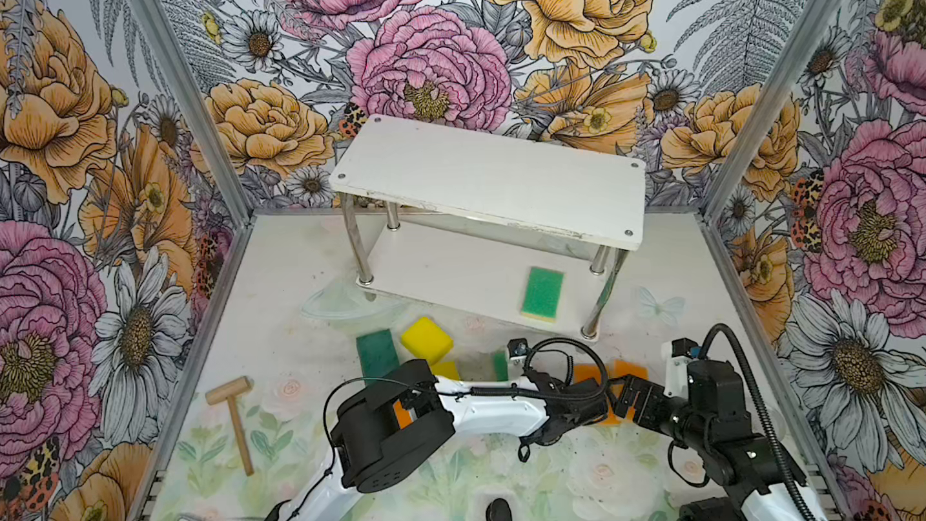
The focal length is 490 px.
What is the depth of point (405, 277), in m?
1.029
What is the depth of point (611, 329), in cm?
102.2
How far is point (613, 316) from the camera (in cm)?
104.5
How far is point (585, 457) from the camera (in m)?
0.854
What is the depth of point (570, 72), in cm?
100.8
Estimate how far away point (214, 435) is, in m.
0.879
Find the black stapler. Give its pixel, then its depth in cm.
(499, 514), 76.4 cm
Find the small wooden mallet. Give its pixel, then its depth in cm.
(217, 393), 91.4 cm
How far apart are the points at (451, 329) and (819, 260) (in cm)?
71.4
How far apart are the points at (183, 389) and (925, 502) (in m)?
1.263
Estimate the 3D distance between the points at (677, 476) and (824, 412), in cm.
42.6
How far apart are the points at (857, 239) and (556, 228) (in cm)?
53.7
